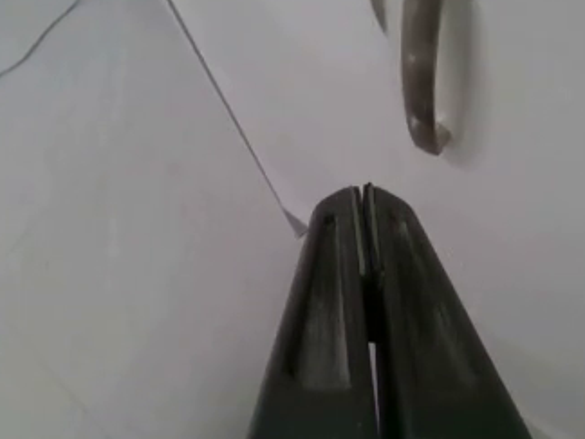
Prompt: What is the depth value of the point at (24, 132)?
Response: About 1.252 meters

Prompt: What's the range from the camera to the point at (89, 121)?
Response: About 1.218 meters

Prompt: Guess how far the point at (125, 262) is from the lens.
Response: About 1.082 meters

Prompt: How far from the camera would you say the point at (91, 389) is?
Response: About 1.011 meters

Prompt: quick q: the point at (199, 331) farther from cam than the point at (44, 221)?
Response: No

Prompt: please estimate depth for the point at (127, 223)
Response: About 1.112 meters

